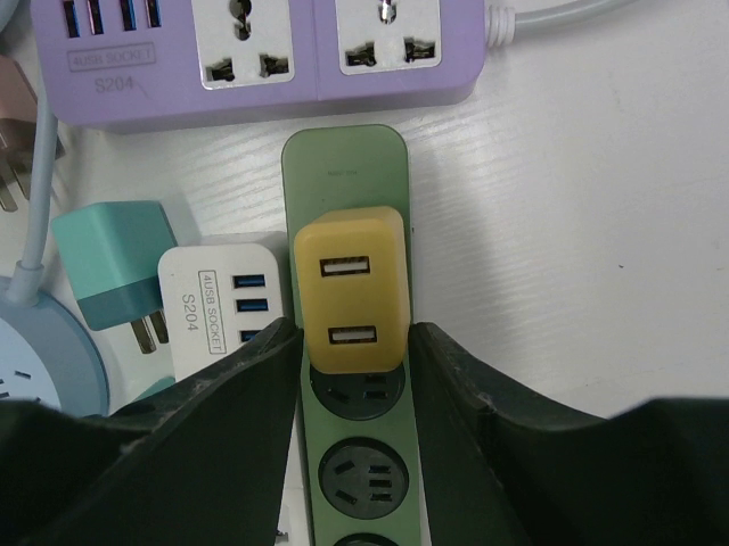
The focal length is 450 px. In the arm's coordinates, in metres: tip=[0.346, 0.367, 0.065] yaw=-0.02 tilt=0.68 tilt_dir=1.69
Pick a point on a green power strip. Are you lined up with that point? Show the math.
Green power strip: pixel (343, 171)
Where the gripper would land if it went straight down: (354, 325)
Error right in the picture ≈ -0.006 m
Error up in the picture ≈ 0.051 m
Picture right, in the arm's axes = (cos(yaw), sin(yaw)) = (cos(-0.02), sin(-0.02)) = (1.000, -0.020)
Picture up, in the arm's axes = (-sin(yaw), cos(yaw)) = (0.020, 1.000)
Move = error right · picture right + error up · picture up = -0.006 · (1.000, -0.020) + 0.051 · (0.020, 1.000) = (-0.005, 0.051) m
Target = tip + move = (0.346, 0.367) + (-0.005, 0.051) = (0.341, 0.418) m
Distance to move = √((-0.005)² + 0.051²) = 0.051 m
Lined up (within 0.02 m)? 0.051 ≥ 0.02, so no
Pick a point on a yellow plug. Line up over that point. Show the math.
Yellow plug: pixel (347, 289)
Where the gripper would land if it went straight down: (354, 325)
Error right in the picture ≈ 0.002 m
Error up in the picture ≈ 0.019 m
Picture right, in the arm's axes = (cos(yaw), sin(yaw)) = (cos(-0.02), sin(-0.02)) = (1.000, -0.020)
Picture up, in the arm's axes = (-sin(yaw), cos(yaw)) = (0.020, 1.000)
Move = error right · picture right + error up · picture up = 0.002 · (1.000, -0.020) + 0.019 · (0.020, 1.000) = (0.002, 0.019) m
Target = tip + move = (0.346, 0.367) + (0.002, 0.019) = (0.348, 0.386) m
Distance to move = √(0.002² + 0.019²) = 0.019 m
Lined up before moving (within 0.02 m)? 0.019 < 0.02, so yes
